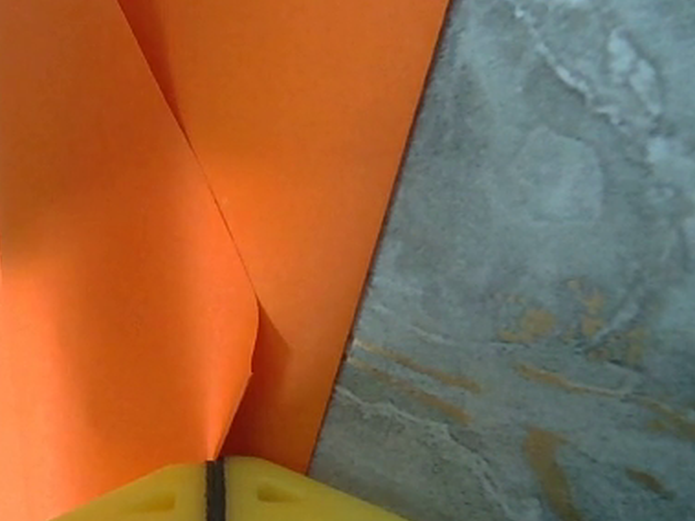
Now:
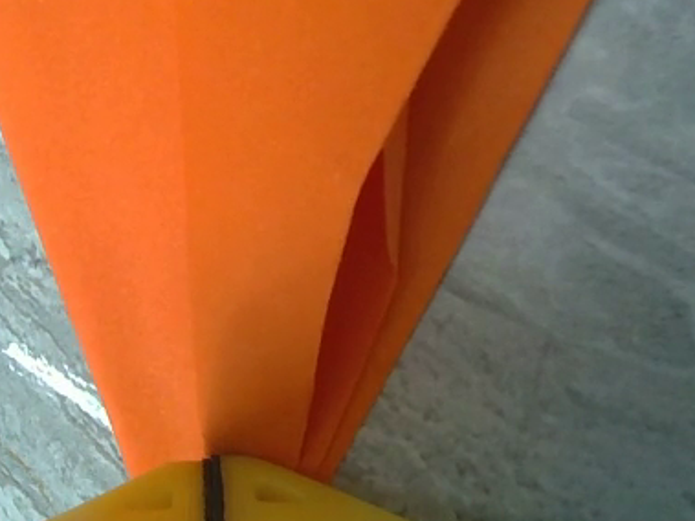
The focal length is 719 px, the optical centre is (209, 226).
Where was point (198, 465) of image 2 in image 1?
on the gripper
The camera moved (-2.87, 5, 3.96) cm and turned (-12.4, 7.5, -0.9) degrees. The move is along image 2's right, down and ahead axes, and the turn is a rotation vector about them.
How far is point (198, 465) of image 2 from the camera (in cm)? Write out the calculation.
In image 1: it moves with the camera, so can't triangulate
Depth by eye ≈ 8.8 cm
